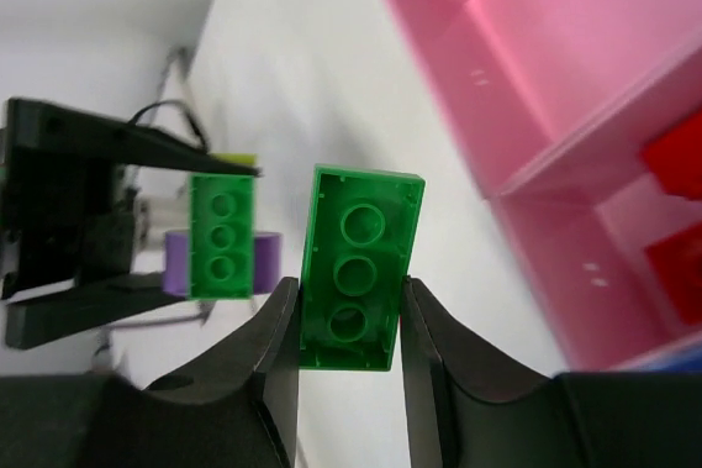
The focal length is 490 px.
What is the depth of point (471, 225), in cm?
28.7
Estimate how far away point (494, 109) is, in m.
0.232
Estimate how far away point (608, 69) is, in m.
0.224
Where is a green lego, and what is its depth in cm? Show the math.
Location: (365, 211)
Edges: (343, 369), (370, 172)
Span in pixels = √((370 - 343)² + (369 - 172)²) = 199 px
Physical span ≈ 5.6 cm
Depth = focal length × physical span / span in pixels = 490 × 5.6 / 199 = 13.8 cm
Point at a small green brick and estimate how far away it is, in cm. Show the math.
Location: (222, 199)
Edges: (221, 174), (221, 298)
Span in pixels = 298 - 174 = 124 px
Physical span ≈ 6.3 cm
Depth = focal length × physical span / span in pixels = 490 × 6.3 / 124 = 24.9 cm
